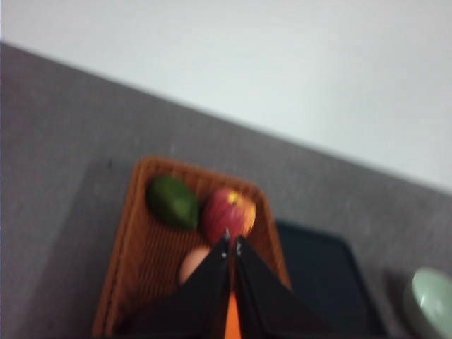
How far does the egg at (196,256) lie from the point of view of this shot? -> 14.5 in
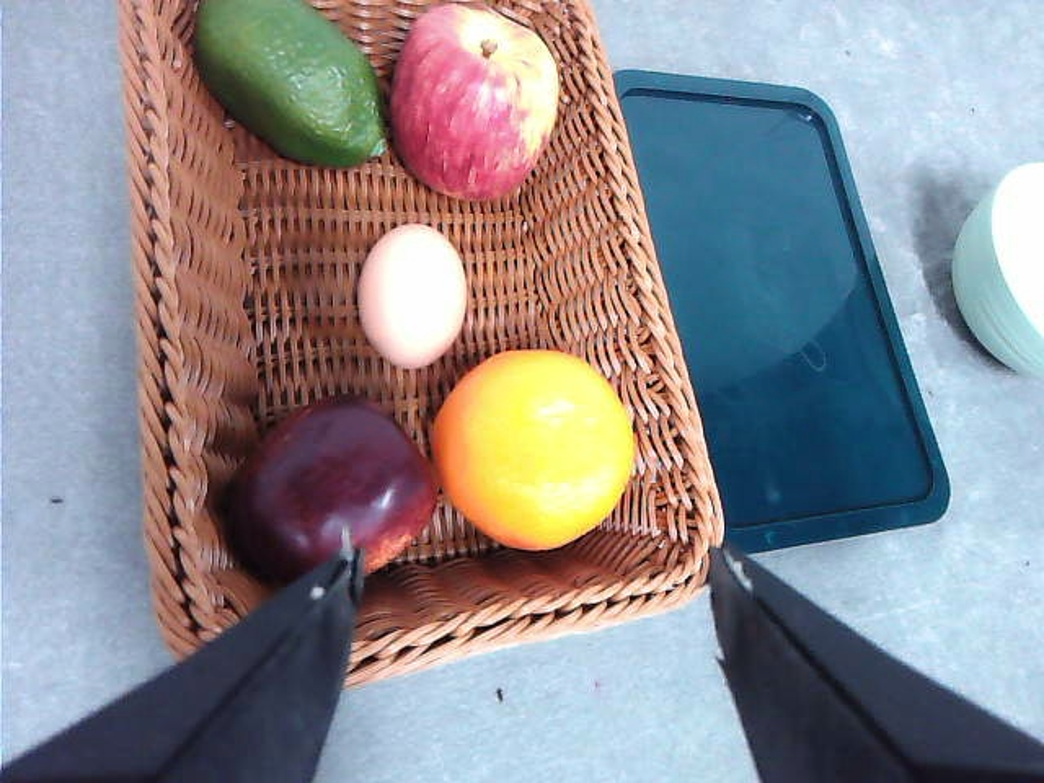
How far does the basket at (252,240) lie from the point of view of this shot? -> 12.3 in
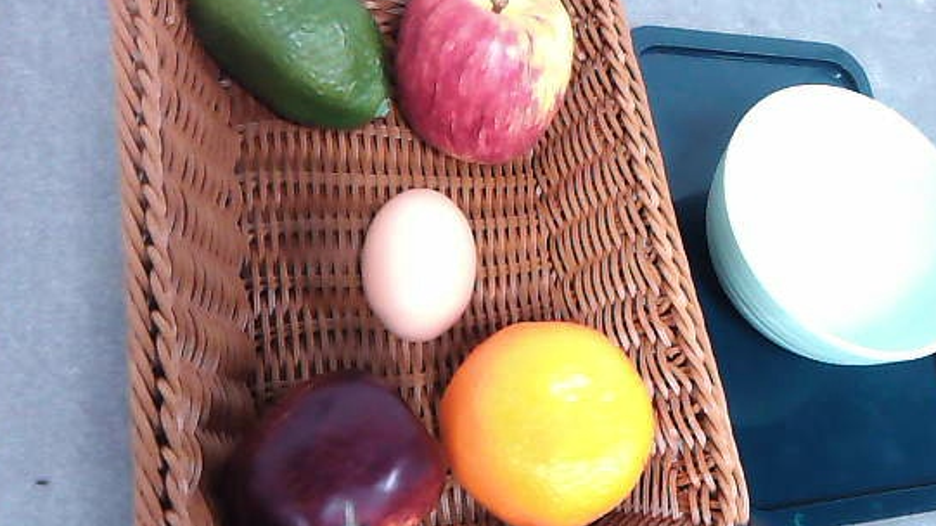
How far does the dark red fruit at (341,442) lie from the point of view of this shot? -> 9.4 in
